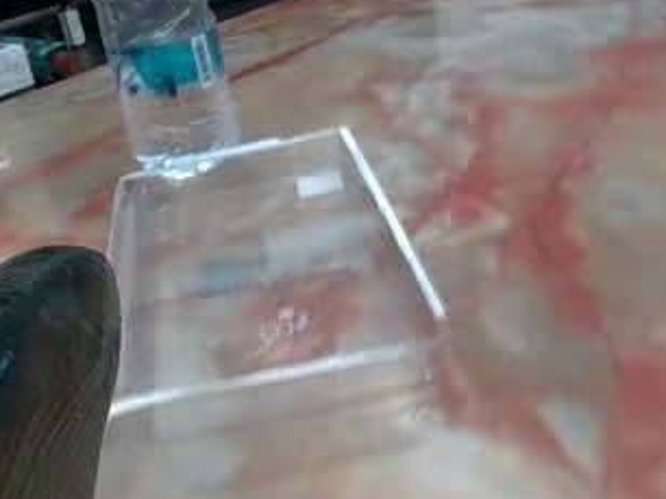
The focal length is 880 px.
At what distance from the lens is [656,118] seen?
0.369m

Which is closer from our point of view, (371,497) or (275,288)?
(371,497)

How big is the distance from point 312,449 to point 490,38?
0.370 metres

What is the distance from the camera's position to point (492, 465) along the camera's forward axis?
0.198m

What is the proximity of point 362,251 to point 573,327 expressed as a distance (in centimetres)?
8.6

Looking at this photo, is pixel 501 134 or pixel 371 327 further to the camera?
pixel 501 134

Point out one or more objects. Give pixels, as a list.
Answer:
- clear tray [266,286]

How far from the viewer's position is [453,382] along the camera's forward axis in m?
0.228

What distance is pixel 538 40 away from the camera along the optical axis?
504 mm

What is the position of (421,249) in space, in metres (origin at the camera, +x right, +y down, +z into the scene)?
(0.030, 0.001, 0.299)

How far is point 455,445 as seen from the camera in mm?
206

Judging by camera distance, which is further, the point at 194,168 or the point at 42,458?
the point at 194,168

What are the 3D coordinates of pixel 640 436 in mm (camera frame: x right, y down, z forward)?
(71, 43, 198)

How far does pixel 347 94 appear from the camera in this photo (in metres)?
0.471

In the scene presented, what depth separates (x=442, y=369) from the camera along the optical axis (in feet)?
0.767

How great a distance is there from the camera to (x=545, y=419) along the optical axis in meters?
0.209

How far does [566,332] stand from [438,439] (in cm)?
5.5

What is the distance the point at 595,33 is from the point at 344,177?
0.214 m
